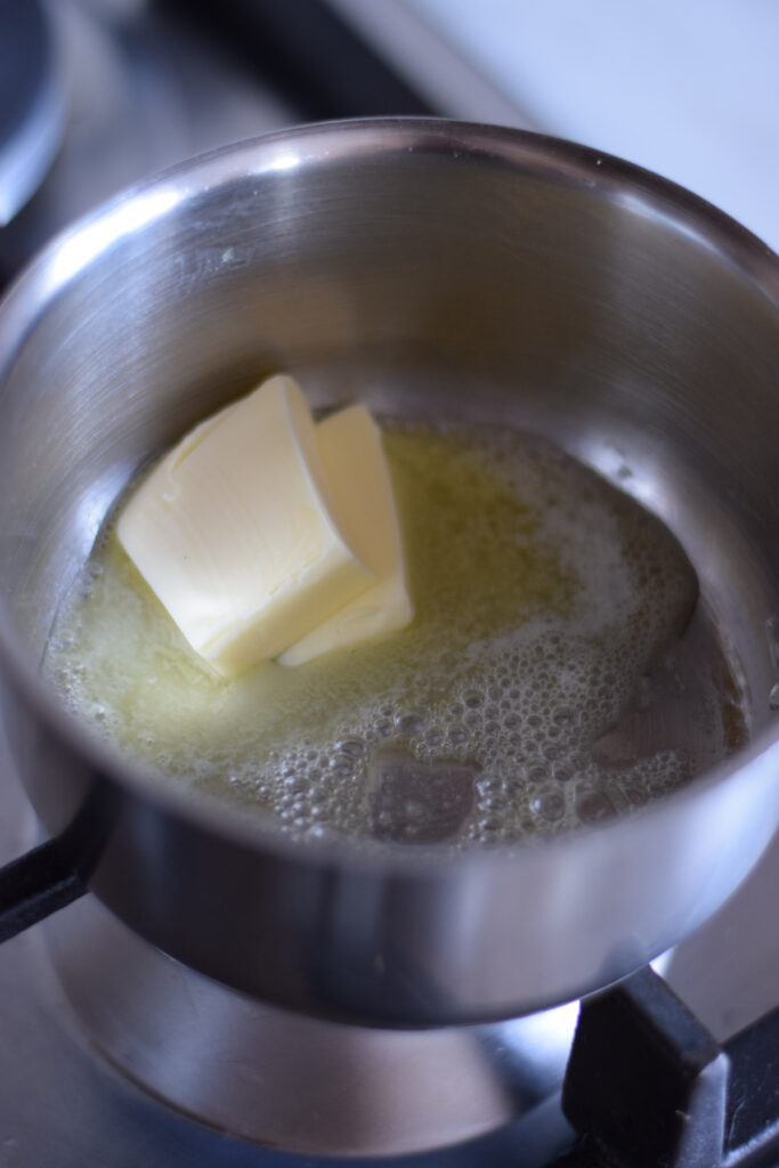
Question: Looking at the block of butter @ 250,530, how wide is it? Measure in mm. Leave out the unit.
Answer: 48

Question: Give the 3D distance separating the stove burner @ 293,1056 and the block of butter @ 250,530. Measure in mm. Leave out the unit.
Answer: 101

